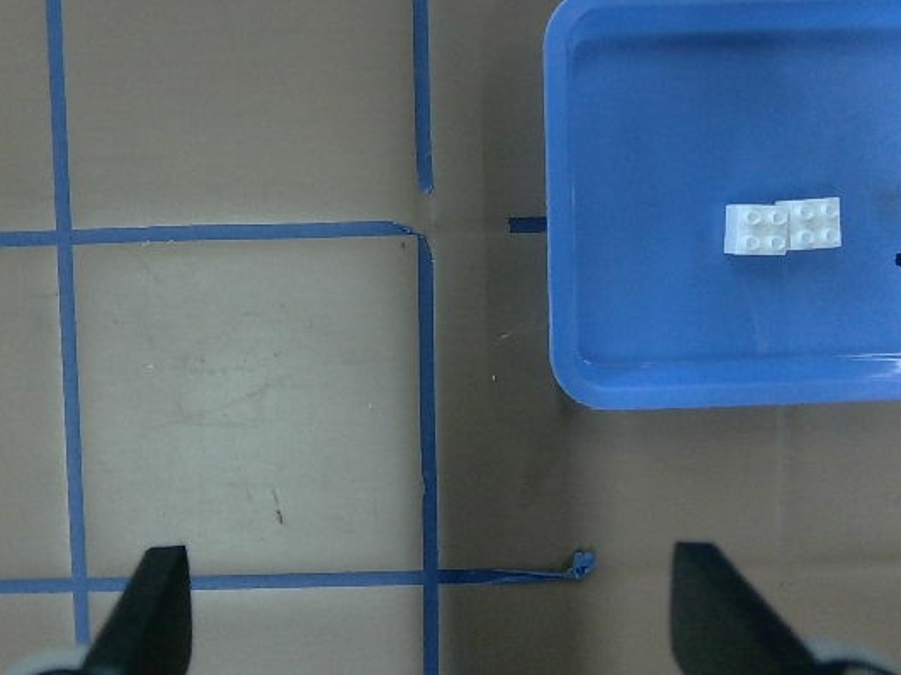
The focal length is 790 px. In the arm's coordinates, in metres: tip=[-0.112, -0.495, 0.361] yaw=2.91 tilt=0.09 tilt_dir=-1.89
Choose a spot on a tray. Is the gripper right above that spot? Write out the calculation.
Tray: pixel (675, 114)
Spot straight below the gripper: (392, 344)
Gap right in the picture ≈ 0.190 m
Gap up in the picture ≈ 0.149 m
Picture right, in the arm's axes = (cos(yaw), sin(yaw)) = (cos(2.91), sin(2.91)) = (-0.973, 0.230)
Picture up, in the arm's axes = (-sin(yaw), cos(yaw)) = (-0.230, -0.973)
Move = gap right × picture right + gap up × picture up = 0.190 × (-0.973, 0.230) + 0.149 × (-0.230, -0.973) = (-0.219, -0.101) m
New position = tip + move = (-0.112, -0.495) + (-0.219, -0.101) = (-0.331, -0.596) m
Length of the move = √((-0.219)² + (-0.101)²) = 0.241 m
Lined up (within 0.02 m)? 0.241 ≥ 0.02, so no
